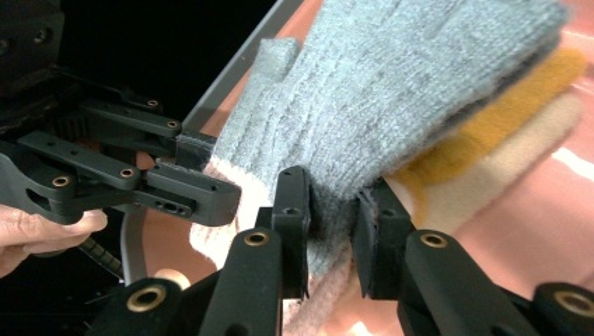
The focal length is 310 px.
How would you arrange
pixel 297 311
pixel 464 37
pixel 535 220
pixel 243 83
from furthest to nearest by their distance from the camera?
pixel 243 83 → pixel 535 220 → pixel 297 311 → pixel 464 37

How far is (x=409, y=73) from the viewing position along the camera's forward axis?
104 mm

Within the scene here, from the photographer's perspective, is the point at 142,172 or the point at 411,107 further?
the point at 142,172

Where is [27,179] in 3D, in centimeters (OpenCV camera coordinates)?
(-9.8, 0.4, 11.0)

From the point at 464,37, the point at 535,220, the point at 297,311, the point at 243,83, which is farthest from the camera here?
the point at 243,83

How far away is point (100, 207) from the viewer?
0.12 meters

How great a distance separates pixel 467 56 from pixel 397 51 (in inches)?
0.91

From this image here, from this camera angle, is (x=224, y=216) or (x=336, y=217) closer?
(x=336, y=217)

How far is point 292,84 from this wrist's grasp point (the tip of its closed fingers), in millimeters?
47

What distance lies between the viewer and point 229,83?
0.20m

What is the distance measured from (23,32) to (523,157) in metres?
0.22

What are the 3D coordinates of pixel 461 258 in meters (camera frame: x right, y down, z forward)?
(0.032, 0.018, 0.059)

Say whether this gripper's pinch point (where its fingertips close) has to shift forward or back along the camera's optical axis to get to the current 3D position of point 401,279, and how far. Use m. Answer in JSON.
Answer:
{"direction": "back", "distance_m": 0.042}

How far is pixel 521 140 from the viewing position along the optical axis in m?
0.14

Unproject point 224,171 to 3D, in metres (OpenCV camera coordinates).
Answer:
(-0.033, 0.002, 0.141)

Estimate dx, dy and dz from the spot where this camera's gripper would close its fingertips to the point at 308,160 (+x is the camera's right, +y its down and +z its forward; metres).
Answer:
(-0.004, -0.009, 0.002)

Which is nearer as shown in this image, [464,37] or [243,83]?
[464,37]

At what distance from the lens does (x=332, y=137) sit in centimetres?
11.3

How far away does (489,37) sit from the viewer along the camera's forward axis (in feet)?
0.30

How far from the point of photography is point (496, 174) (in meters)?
0.14

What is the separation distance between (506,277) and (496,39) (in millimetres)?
109

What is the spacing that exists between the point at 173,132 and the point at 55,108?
5.1 cm

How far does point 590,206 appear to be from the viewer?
0.427 ft

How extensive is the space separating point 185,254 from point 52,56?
13.9cm

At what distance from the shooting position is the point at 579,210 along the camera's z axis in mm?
132

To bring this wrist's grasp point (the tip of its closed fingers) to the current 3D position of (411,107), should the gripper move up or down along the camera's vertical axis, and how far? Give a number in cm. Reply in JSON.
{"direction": "up", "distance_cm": 2.7}

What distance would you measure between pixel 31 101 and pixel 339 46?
13.4 cm
